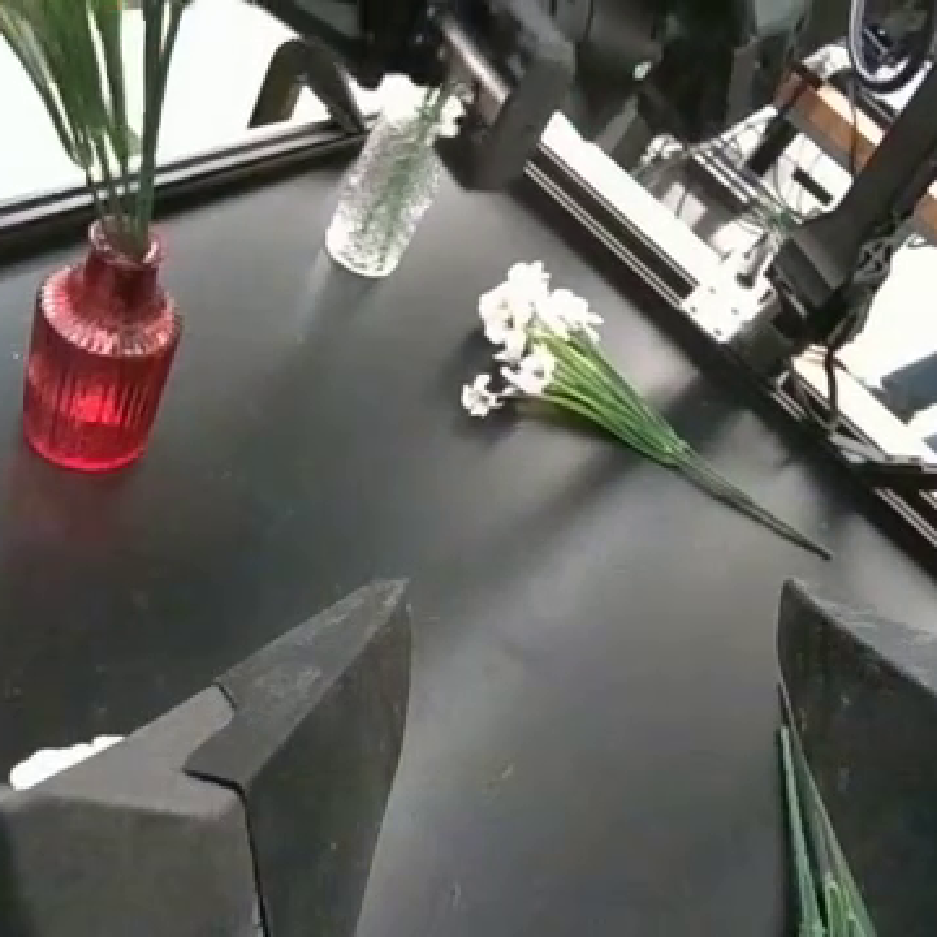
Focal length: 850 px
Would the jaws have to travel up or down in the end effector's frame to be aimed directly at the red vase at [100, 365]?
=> It's down.
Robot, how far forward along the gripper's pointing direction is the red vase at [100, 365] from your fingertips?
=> I'd say 10.4 inches.
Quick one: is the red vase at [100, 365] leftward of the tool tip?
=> Yes.
